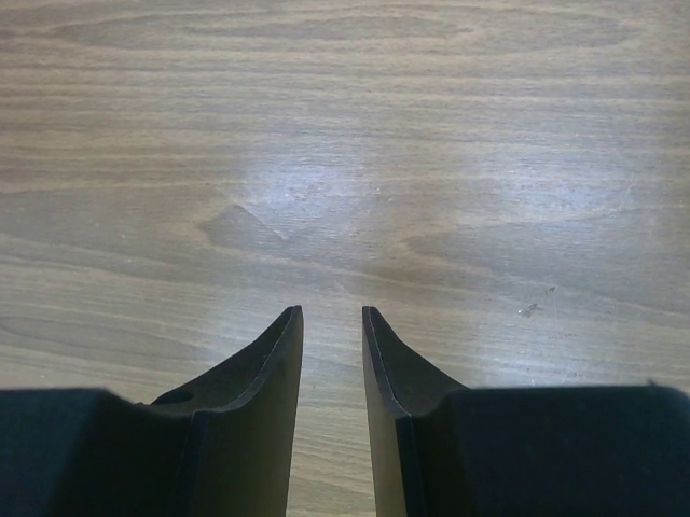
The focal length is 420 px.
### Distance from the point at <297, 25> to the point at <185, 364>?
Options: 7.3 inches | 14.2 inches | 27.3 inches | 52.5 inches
7.3 inches

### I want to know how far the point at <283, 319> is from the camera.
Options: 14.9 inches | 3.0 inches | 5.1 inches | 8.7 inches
5.1 inches

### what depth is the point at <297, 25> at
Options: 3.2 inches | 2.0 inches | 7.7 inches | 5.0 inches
7.7 inches

